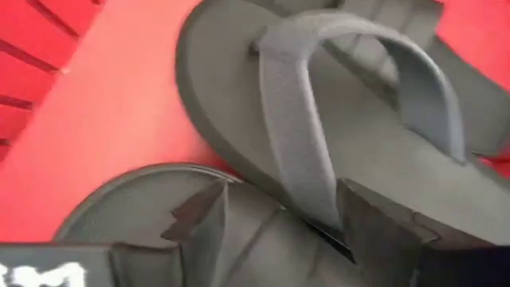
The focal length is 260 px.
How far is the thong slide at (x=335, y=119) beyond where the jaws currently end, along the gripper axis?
5.6 cm in the pointing direction.

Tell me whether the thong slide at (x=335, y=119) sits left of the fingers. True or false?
False

